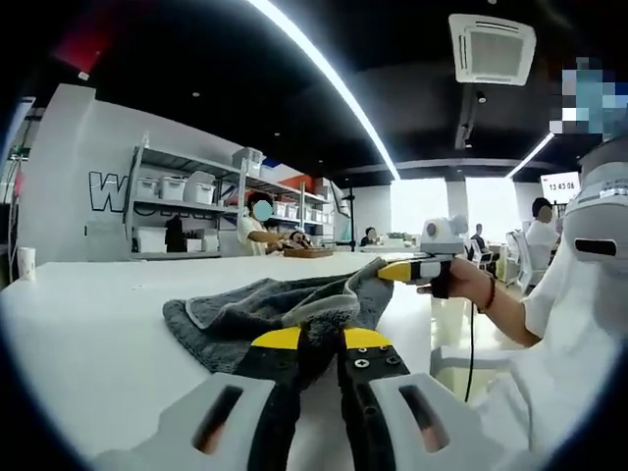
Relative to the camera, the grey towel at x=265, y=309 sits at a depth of 25.9cm.
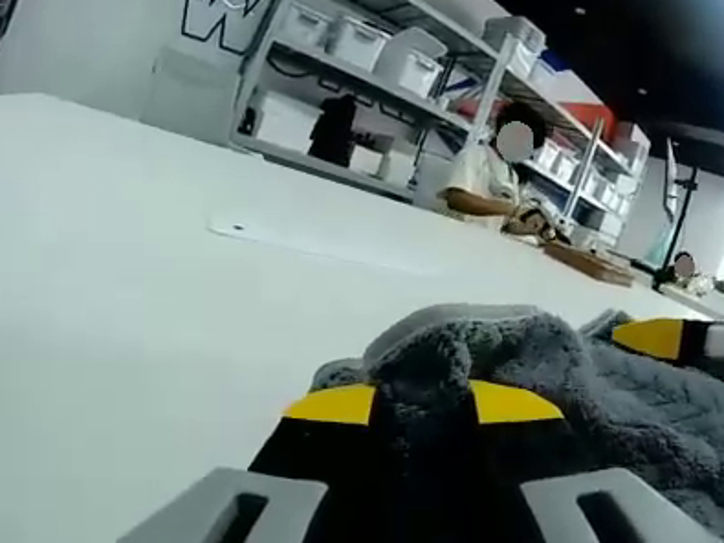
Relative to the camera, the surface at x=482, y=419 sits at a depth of 8.8cm.
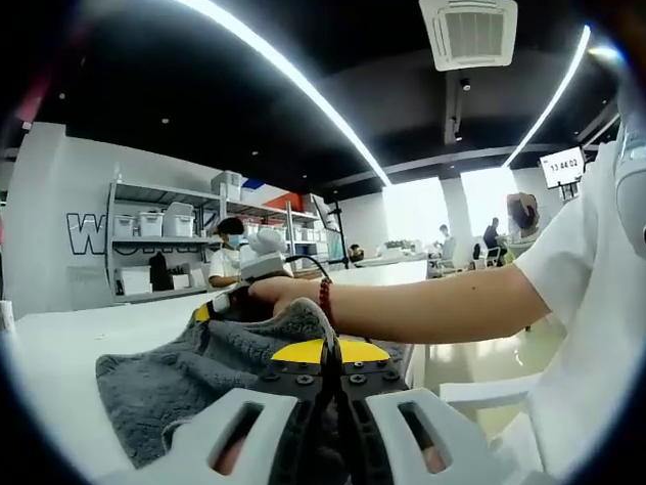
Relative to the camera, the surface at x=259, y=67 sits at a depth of 177.1cm.
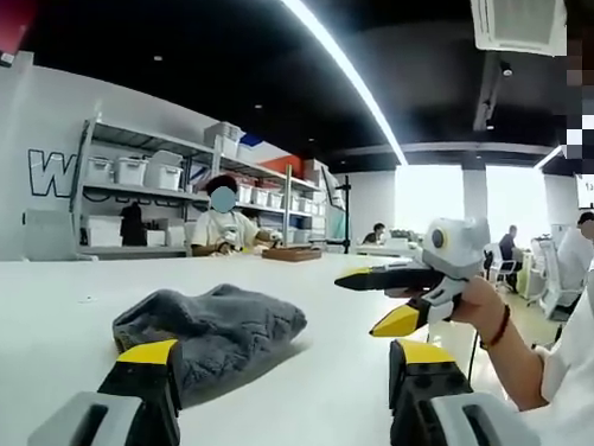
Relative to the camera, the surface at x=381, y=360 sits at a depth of 30.5cm.
